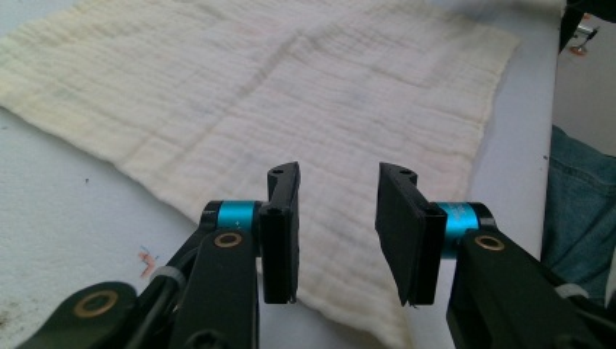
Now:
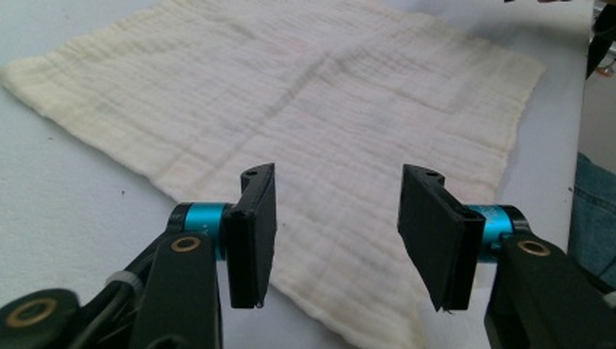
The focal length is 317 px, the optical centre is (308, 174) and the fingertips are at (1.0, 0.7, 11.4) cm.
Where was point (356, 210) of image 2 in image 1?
[333, 186]
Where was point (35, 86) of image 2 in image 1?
out of view
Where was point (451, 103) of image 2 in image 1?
[427, 78]
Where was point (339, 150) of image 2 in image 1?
[314, 128]
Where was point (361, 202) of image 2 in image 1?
[337, 179]
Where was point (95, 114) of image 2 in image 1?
[53, 100]
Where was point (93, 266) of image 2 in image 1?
[56, 258]
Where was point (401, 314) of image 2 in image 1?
[380, 287]
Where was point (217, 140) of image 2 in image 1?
[186, 122]
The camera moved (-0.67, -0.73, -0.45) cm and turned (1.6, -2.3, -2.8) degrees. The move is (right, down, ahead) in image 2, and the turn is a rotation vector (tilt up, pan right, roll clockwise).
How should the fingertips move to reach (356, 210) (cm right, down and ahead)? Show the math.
Same point in image 1: (333, 186)
Lens distortion: small
Without the rotation = (333, 186) rotated by (-1.6, 2.3, 2.8) degrees = (345, 196)
Shift in y = 196 - 210 = -14 px
Pixels from centre = 196 - 174 = 22 px
Depth = (focal length * move down - pixels from centre * move ahead) / shift = (317 * (-0.73) - 22 * (-0.45)) / (-14) = (-231.41 - (-9.9)) / (-14) = -221.51 / (-14) = 15.8 cm
Right of the camera = (x - centre x) * depth / focal length = (356 - 308) * 15.8 / 317 = 2.4 cm
Down from the camera = (y - centre y) * depth / focal length = (210 - 174) * 15.8 / 317 = 1.8 cm
Offset = (right, down, depth) - fingertips = (2.4, 1.8, 15.8) - (1.0, 0.7, 11.4) = (1.4, 1.1, 4.4) cm
Between the fingers? no
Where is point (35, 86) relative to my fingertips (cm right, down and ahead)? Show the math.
Same point in image 1: out of view, so can't triangulate
Depth: about 19.6 cm
Right of the camera: about -17.1 cm
Down from the camera: about -5.5 cm
Offset = (right, down, depth) - fingertips = (-17.1, -5.5, 19.6) - (1.0, 0.7, 11.4) = (-18.1, -6.2, 8.2) cm
Between the fingers? no
